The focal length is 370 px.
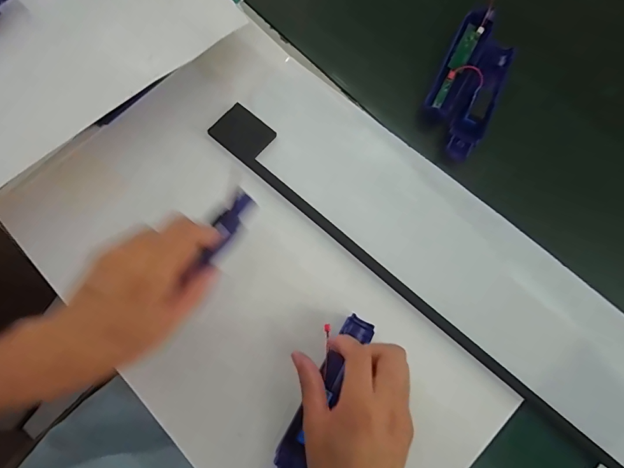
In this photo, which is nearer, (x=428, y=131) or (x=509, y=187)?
(x=428, y=131)

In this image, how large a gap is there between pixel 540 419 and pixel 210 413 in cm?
33.0

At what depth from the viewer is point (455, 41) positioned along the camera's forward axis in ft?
1.55

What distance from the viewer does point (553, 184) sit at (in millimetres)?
798

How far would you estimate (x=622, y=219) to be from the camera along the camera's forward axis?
0.69 meters

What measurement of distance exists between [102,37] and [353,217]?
328mm

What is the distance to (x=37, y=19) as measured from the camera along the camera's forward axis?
33.4 cm

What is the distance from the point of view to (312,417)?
299mm

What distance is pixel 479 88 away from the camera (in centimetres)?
45.9

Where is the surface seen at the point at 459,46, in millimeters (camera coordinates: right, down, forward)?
(182, -233, 475)

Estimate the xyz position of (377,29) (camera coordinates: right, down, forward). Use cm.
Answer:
(11.9, -37.6, 69.0)

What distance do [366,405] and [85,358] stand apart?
19.7cm

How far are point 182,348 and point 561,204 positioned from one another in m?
0.76

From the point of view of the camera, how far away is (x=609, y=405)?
389 mm

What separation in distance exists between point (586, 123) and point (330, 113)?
605mm

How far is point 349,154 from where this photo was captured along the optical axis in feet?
1.45

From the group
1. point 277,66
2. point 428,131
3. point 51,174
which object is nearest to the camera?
point 51,174

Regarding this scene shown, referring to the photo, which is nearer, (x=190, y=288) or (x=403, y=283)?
(x=190, y=288)

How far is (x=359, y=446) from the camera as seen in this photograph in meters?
0.26

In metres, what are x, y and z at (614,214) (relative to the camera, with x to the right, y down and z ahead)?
(0.534, -0.034, 0.702)

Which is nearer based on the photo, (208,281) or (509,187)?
(208,281)

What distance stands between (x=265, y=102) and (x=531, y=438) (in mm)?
441

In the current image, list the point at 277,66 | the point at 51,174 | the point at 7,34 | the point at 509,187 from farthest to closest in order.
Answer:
the point at 509,187
the point at 277,66
the point at 51,174
the point at 7,34
